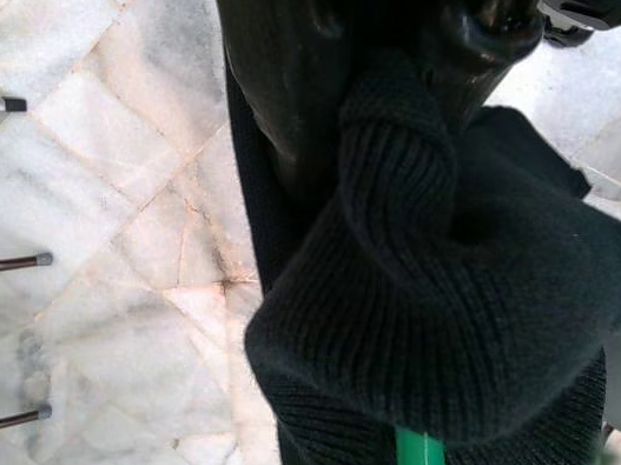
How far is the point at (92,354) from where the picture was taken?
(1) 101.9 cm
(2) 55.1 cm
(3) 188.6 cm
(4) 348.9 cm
1
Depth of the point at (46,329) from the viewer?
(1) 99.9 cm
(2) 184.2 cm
1
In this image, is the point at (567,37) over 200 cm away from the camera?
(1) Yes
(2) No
2
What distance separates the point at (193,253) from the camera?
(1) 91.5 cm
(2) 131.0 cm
1
